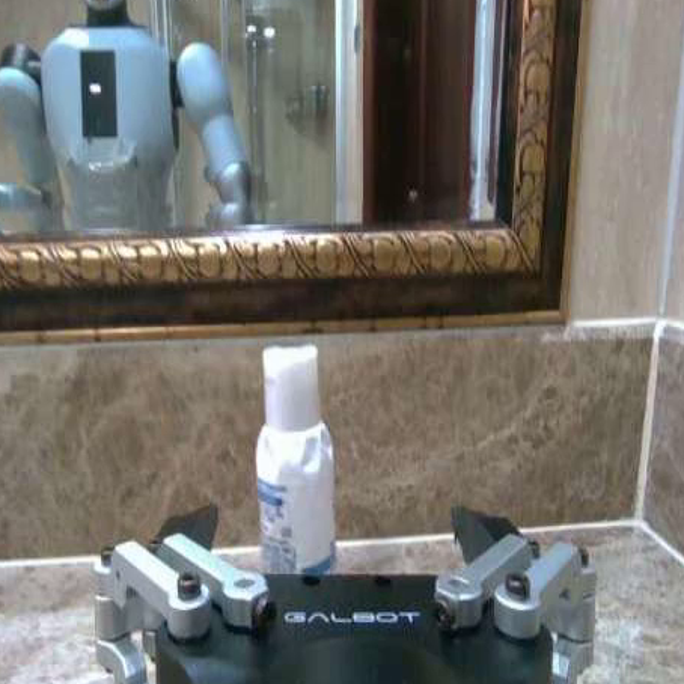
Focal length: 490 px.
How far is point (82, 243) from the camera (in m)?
0.327
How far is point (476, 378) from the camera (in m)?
0.367
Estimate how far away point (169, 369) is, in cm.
35.0
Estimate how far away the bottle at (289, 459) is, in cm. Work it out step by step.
Physical span: about 3.7 cm
Edge pixels: (256, 460), (333, 459)
Apparent span = sqrt((333 - 256)^2 + (460 - 459)^2) = 77 px
Depth = focal length * physical span / apparent span = 490 * 3.7 / 77 = 23.5 cm
